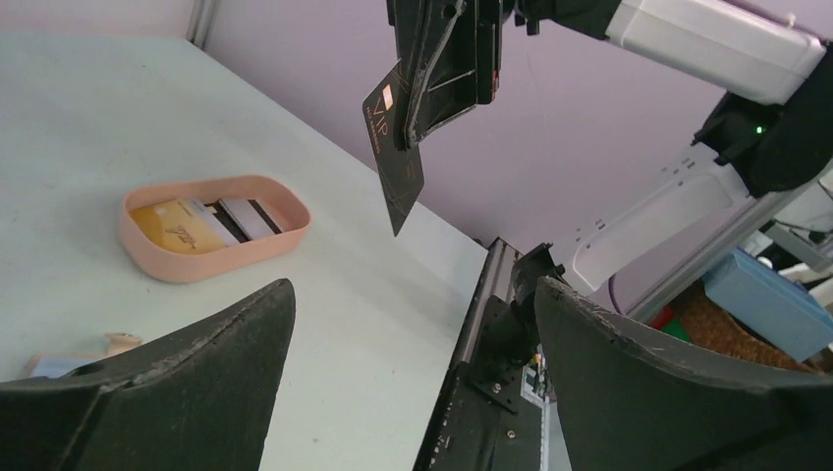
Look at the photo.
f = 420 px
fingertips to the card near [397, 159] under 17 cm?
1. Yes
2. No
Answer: 1.
